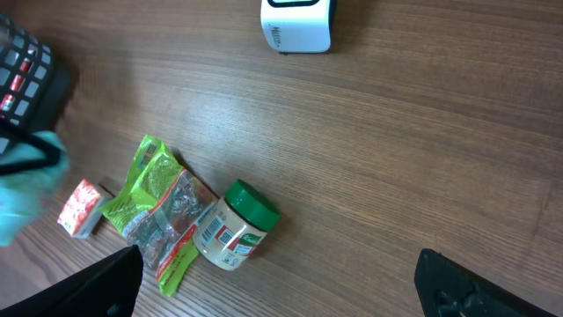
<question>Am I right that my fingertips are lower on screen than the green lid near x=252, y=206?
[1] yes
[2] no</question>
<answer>1</answer>
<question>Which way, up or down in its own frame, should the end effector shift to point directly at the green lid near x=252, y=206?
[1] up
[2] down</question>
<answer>2</answer>
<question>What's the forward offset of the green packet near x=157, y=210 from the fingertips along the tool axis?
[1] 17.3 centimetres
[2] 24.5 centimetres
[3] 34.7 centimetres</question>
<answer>2</answer>
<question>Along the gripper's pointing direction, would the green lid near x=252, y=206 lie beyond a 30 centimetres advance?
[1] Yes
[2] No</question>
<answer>2</answer>
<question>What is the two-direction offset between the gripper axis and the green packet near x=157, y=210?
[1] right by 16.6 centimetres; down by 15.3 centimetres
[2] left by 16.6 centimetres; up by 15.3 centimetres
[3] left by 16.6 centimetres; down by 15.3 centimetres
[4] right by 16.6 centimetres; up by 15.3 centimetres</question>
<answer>3</answer>
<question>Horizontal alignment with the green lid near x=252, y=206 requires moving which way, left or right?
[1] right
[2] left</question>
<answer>2</answer>
